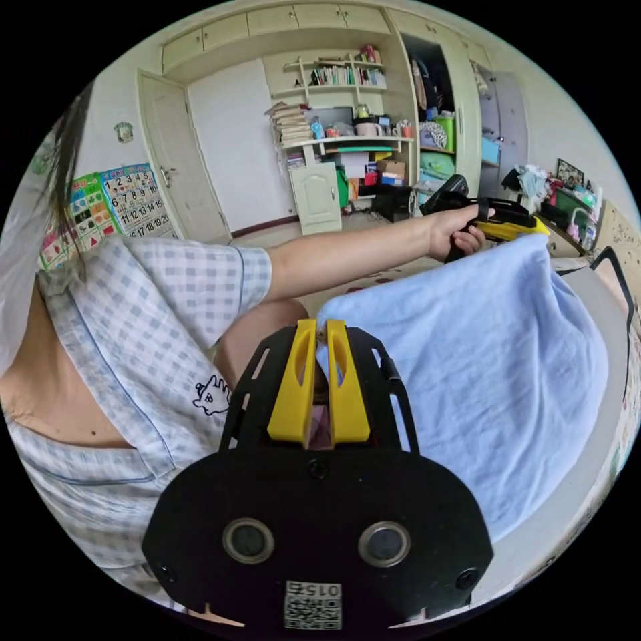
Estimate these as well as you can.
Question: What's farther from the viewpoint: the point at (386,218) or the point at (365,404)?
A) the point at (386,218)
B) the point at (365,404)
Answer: A) the point at (386,218)

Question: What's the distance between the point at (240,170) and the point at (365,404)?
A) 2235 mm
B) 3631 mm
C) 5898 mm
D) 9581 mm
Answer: A) 2235 mm

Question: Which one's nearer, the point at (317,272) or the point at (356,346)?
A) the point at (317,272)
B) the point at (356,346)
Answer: B) the point at (356,346)

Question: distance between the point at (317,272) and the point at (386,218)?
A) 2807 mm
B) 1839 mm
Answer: B) 1839 mm

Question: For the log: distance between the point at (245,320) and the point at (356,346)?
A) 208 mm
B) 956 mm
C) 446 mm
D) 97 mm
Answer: A) 208 mm

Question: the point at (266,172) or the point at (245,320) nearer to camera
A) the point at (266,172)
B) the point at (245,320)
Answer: B) the point at (245,320)

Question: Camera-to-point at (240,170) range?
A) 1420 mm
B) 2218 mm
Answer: A) 1420 mm

